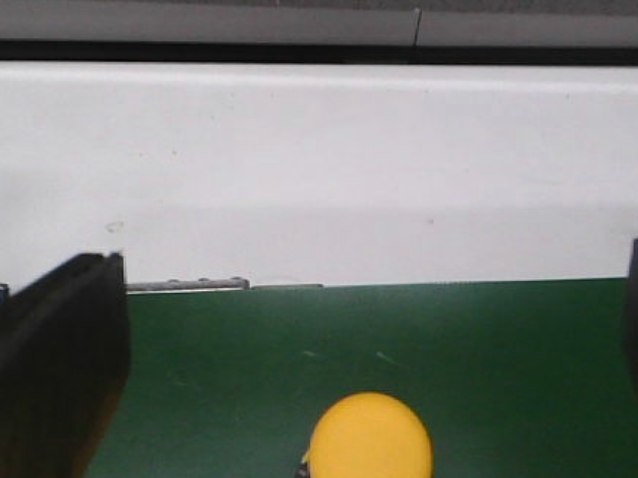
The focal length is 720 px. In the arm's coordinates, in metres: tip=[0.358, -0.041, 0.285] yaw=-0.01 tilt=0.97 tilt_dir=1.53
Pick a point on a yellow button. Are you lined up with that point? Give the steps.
Yellow button: pixel (369, 458)
Spot straight below the gripper: (340, 460)
Offset right in the image: about 0.008 m
Offset up in the image: about 0.001 m
Image right, in the arm's axes = (cos(yaw), sin(yaw)) = (cos(-0.01), sin(-0.01)) = (1.000, -0.010)
Image up, in the arm's axes = (-sin(yaw), cos(yaw)) = (0.010, 1.000)
Move = offset right * image right + offset up * image up = 0.008 * (1.000, -0.010) + 0.001 * (0.010, 1.000) = (0.008, 0.001) m
Goal = tip + move = (0.358, -0.041) + (0.008, 0.001) = (0.366, -0.040) m
Length of the move = sqrt(0.008^2 + 0.001^2) = 0.008 m
Lined up (within 0.02 m)? 0.008 < 0.02, so yes
